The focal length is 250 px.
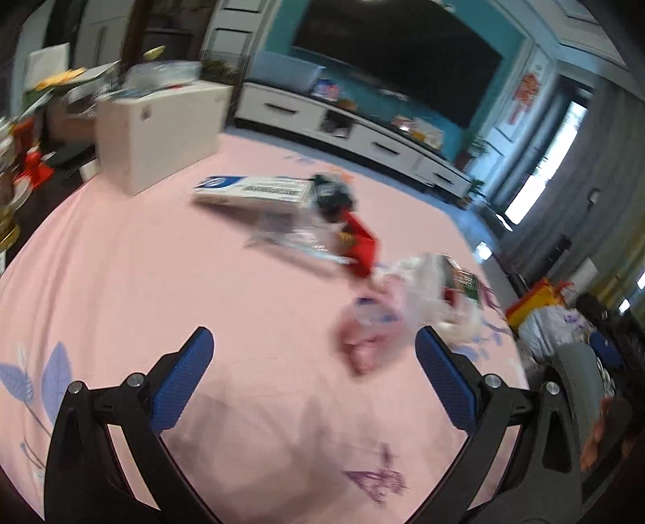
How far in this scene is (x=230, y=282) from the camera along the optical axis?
218mm

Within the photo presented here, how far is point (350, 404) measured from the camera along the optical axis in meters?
0.18

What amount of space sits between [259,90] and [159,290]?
1.75 metres

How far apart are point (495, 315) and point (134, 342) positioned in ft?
1.66

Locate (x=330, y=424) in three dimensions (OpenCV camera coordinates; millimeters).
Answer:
(13, 126, 159)

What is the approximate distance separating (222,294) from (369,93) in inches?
81.72

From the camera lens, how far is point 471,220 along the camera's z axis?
2.12 metres

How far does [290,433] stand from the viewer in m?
0.15

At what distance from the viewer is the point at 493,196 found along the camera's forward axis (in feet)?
7.55

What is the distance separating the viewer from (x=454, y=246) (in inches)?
18.07

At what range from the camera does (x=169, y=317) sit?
0.17 meters

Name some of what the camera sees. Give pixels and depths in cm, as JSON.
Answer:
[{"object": "white box", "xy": [161, 133], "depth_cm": 22.9}, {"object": "flat white carton", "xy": [254, 192], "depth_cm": 25.1}, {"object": "crumpled pink wrapper", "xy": [365, 341], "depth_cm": 18.7}, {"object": "green packet", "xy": [462, 282], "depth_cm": 29.0}, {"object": "white plastic bag", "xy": [427, 290], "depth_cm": 22.2}, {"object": "red box", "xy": [359, 238], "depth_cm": 27.0}]

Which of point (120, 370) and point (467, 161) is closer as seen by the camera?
point (120, 370)

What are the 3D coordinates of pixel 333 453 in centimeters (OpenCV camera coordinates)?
(1.5, 14.3, 14.3)

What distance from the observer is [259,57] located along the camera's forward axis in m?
1.30

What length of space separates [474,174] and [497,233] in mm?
698

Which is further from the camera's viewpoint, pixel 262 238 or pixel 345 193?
pixel 345 193
